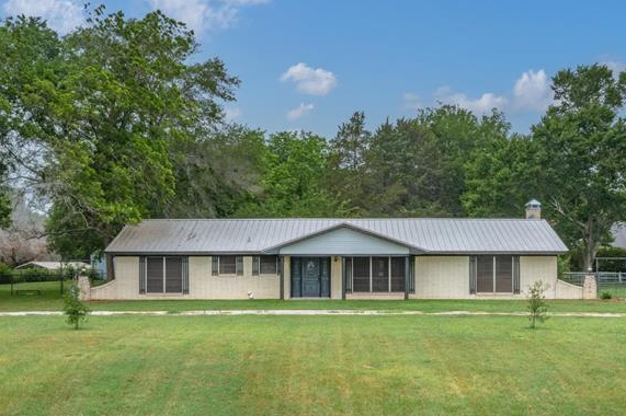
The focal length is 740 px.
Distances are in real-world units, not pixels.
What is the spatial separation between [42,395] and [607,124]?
148 ft

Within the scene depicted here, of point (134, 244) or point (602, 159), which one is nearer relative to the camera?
point (134, 244)

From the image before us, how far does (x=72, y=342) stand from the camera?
1706 cm

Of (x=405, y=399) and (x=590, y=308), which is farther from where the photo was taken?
(x=590, y=308)

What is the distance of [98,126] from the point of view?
114 feet

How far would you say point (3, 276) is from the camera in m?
52.7

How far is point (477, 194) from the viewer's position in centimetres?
5418

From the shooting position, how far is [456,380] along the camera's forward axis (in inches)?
539

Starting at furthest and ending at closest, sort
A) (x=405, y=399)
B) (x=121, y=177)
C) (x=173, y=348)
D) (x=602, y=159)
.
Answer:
(x=602, y=159) > (x=121, y=177) > (x=173, y=348) > (x=405, y=399)

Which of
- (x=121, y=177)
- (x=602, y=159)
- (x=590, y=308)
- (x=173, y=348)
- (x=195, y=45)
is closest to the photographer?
(x=173, y=348)

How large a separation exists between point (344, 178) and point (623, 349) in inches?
1787

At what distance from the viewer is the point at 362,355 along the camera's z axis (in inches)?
611

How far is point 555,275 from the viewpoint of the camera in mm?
32558

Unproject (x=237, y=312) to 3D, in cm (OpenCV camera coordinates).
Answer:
(-244, 339, 2394)

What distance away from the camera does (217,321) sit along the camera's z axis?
21.0 m

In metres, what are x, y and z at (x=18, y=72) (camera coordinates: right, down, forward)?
(-13.00, -5.93, 33.76)

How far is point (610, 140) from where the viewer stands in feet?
161

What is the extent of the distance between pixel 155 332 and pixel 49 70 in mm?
20087

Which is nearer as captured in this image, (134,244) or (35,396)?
(35,396)

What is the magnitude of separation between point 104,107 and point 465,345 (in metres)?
23.6

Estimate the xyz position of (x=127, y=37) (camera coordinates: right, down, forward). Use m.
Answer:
(-8.76, -8.03, 36.19)

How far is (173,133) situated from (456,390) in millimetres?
25805

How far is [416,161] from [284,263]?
3675 centimetres
